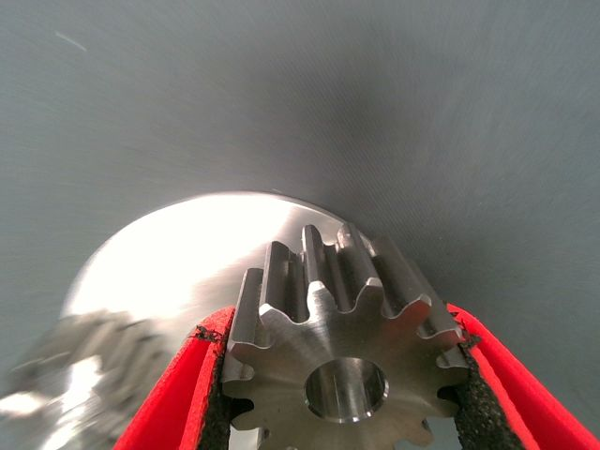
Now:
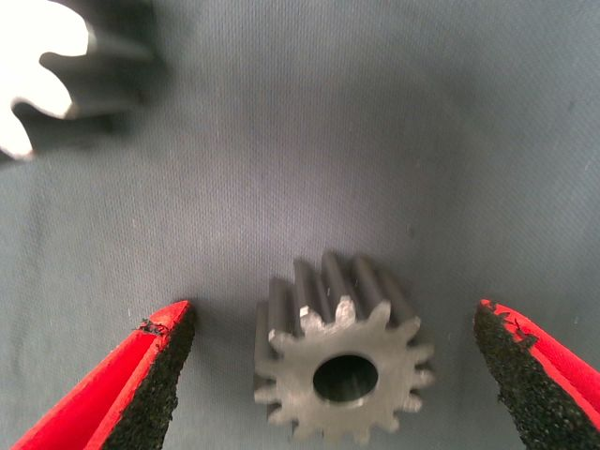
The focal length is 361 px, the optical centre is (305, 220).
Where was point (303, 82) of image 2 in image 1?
out of view
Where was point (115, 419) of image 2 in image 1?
on the gripper
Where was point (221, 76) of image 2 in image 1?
out of view
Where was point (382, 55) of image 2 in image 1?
out of view
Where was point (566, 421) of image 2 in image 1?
on the gripper
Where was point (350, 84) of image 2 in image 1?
out of view
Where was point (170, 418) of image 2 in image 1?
on the gripper
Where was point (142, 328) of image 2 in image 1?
on the gripper
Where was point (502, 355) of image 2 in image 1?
on the gripper
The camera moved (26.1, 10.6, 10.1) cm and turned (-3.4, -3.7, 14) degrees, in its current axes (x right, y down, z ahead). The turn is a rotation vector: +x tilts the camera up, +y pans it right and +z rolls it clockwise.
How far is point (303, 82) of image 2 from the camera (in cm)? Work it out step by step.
In image 1: out of view, so can't triangulate
Depth ≈ 8.1 cm
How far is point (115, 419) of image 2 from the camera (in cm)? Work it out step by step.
In image 1: it moves with the camera, so can't triangulate
Depth ≈ 6.1 cm
